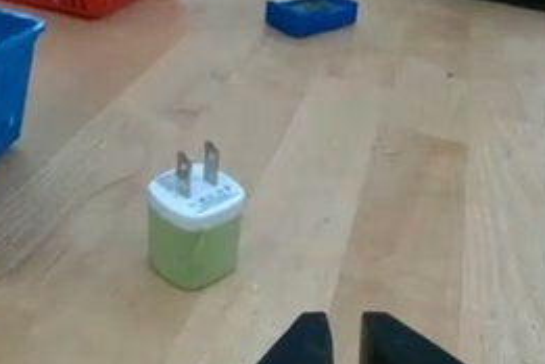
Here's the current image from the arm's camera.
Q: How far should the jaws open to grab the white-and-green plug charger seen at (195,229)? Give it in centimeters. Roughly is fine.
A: 3 centimeters
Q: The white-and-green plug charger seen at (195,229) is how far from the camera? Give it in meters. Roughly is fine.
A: 0.23 meters
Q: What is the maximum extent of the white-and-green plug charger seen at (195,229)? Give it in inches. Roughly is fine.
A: 2 inches
